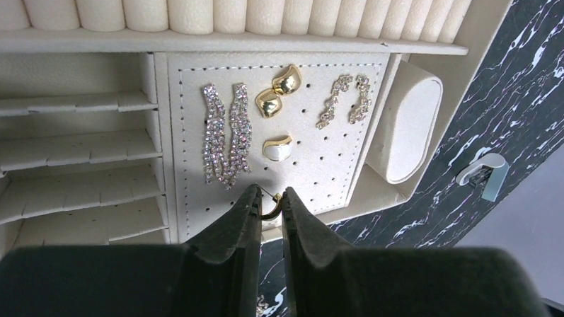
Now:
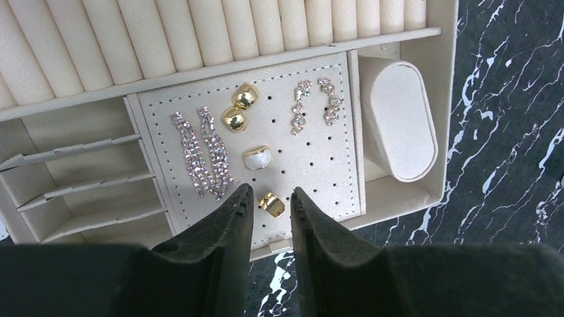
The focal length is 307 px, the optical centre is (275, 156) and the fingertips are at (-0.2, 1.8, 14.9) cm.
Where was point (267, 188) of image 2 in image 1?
[276, 178]
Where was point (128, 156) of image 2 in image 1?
[118, 123]
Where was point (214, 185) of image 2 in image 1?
[227, 173]
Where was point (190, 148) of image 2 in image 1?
[213, 130]
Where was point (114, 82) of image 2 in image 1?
[128, 25]
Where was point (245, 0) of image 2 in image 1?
out of view
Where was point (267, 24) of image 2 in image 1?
[331, 1]
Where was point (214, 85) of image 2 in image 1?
[259, 61]
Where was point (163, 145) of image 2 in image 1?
[183, 121]
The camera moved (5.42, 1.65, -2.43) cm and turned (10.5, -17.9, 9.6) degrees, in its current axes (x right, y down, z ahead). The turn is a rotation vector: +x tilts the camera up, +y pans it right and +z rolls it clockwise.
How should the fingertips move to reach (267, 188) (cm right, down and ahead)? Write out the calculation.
Match in image 1: (276, 178)
Lens distortion: small
Corrected for the turn = (276, 178) rotated by (-10.5, 17.9, -9.6) degrees = (386, 230)
Disparity in x = 386 - 267 = 119 px
Pixels from centre = 386 - 275 = 111 px
Depth = (focal length * move right - pixels from centre * move ahead) / disparity = (307 * 5.42 - 111 * (-2.43)) / 119 = (1663.94 - (-269.73)) / 119 = 1933.67 / 119 = 16.2 cm
Right of the camera = (x - centre x) * depth / focal length = (267 - 275) * 16.2 / 307 = -0.4 cm
Down from the camera = (y - centre y) * depth / focal length = (188 - 156) * 16.2 / 307 = 1.7 cm
Offset = (right, down, depth) - fingertips = (-0.4, 1.7, 16.2) - (-0.2, 1.8, 14.9) = (-0.2, -0.1, 1.3) cm
If I closed now, would that point be between the fingertips? maybe
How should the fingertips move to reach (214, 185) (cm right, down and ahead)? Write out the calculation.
Match in image 1: (227, 173)
Lens distortion: small
Corrected for the turn = (227, 173) rotated by (-10.5, 17.9, -9.6) degrees = (332, 231)
Disparity in x = 332 - 214 = 118 px
Pixels from centre = 332 - 275 = 57 px
Depth = (focal length * move right - pixels from centre * move ahead) / disparity = (307 * 5.42 - 57 * (-2.43)) / 118 = (1663.94 - (-138.51)) / 118 = 1802.45 / 118 = 15.3 cm
Right of the camera = (x - centre x) * depth / focal length = (214 - 275) * 15.3 / 307 = -3.0 cm
Down from the camera = (y - centre y) * depth / focal length = (185 - 156) * 15.3 / 307 = 1.4 cm
Offset = (right, down, depth) - fingertips = (-3.0, 1.4, 15.3) - (-0.2, 1.8, 14.9) = (-2.8, -0.4, 0.4) cm
If I closed now, would that point be between the fingertips? maybe
